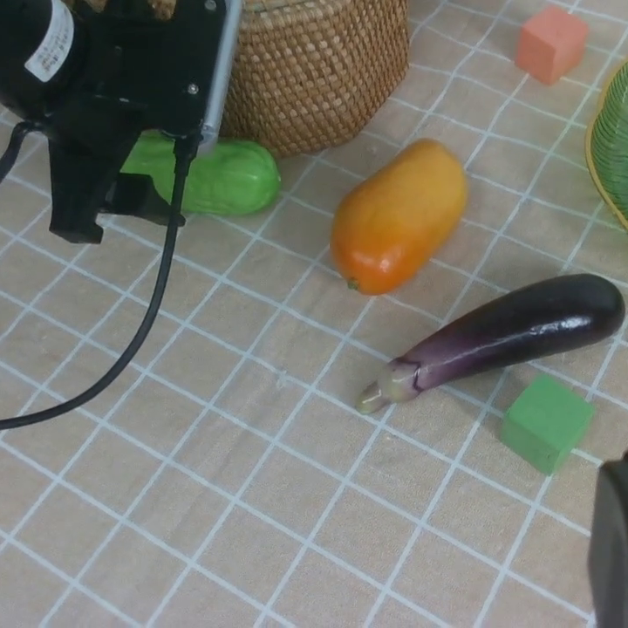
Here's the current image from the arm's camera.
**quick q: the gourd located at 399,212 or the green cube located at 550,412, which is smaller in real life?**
green cube

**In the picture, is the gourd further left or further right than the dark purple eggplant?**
left

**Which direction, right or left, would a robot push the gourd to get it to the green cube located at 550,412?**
right

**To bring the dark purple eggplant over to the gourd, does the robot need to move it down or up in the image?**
up

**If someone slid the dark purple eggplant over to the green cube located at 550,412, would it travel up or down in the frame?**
down

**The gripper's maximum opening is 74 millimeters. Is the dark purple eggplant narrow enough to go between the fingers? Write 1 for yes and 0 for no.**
1

